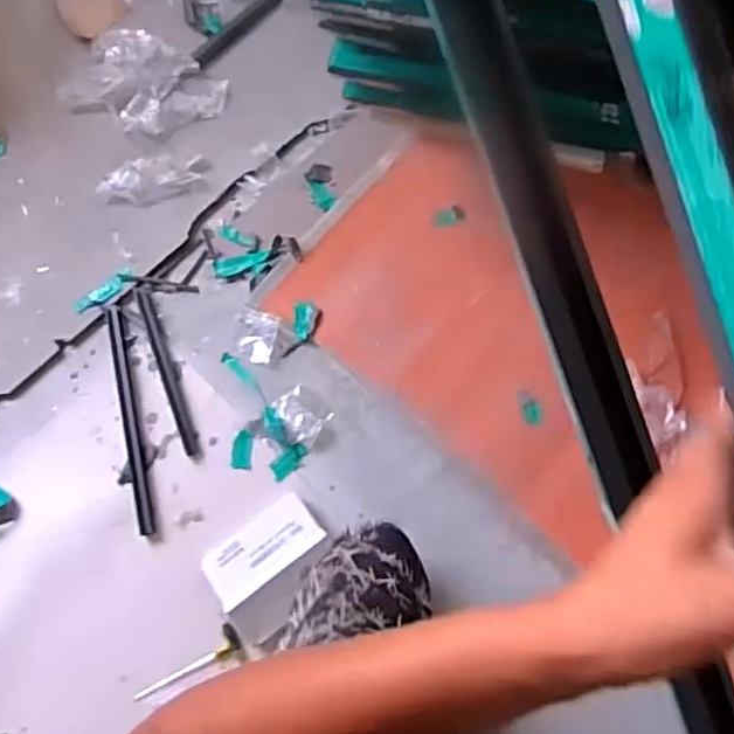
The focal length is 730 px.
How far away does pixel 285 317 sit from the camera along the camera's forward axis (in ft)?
5.204

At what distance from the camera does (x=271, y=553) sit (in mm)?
1422

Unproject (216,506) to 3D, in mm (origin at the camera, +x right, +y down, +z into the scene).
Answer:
(-304, 276, 1508)

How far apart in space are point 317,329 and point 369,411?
0.213 m

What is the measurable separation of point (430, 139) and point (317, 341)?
0.505 m

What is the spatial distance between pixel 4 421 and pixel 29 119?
2.513 ft

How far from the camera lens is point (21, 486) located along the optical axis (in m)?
1.493

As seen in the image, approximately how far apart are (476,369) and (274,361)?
1.405ft

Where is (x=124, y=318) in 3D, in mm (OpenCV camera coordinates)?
(-530, -108, 1582)

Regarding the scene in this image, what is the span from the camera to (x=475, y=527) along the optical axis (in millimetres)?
1486

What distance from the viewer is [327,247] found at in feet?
5.408

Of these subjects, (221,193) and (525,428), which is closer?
(525,428)

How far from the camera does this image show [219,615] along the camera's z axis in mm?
1405

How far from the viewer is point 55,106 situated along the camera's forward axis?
1.763 meters

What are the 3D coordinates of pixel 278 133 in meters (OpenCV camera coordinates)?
(-0.216, -0.568, 1.729)

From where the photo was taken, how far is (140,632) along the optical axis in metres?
1.448

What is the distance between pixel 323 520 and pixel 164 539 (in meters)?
0.318

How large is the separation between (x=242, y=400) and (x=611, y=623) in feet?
4.281

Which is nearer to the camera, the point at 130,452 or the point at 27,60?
the point at 130,452

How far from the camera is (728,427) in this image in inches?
12.55

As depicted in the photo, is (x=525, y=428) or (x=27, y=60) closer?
(x=525, y=428)
